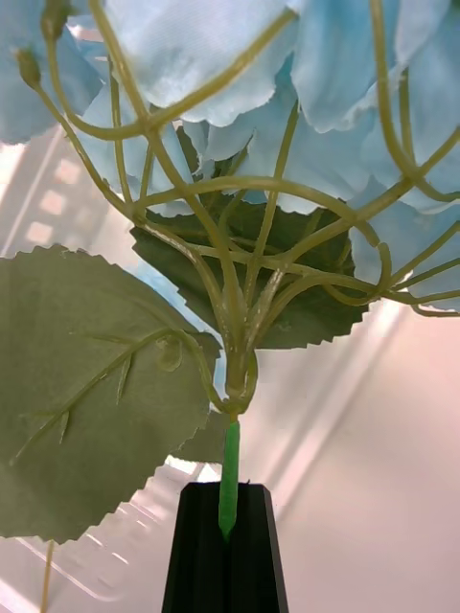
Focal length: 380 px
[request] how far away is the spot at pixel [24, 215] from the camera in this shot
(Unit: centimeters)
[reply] ~33.5 centimeters
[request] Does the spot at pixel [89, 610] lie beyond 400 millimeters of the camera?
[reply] no
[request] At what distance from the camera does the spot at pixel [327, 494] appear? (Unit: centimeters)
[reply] ~30.9 centimeters
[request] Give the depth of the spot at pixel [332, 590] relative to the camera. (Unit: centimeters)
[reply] ~30.9 centimeters
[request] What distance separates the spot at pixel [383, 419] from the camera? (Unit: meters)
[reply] ~0.301 meters
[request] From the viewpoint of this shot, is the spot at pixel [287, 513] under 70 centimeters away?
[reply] yes
